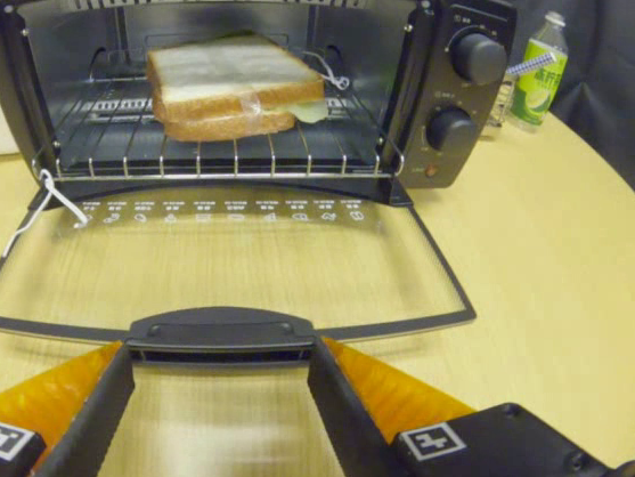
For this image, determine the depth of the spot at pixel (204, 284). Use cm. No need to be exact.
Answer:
21 cm.
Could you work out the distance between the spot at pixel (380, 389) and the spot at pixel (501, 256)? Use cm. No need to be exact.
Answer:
20 cm.
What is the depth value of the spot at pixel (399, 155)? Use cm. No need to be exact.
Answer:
25 cm.
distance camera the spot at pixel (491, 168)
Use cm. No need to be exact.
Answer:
34 cm.
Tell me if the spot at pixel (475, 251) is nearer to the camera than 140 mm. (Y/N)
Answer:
N.
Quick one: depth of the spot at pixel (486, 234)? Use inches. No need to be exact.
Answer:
11 in.
